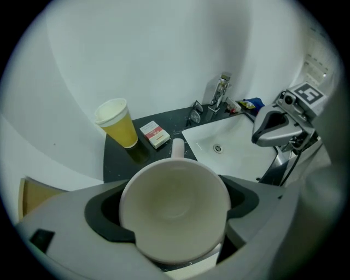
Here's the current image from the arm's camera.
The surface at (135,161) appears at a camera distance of 0.21 meters.
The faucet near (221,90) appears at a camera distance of 0.29 meters.
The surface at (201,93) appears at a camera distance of 0.35 meters.
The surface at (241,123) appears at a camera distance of 0.36 meters.
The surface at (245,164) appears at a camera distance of 0.24 meters.
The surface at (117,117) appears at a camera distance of 0.14 meters.
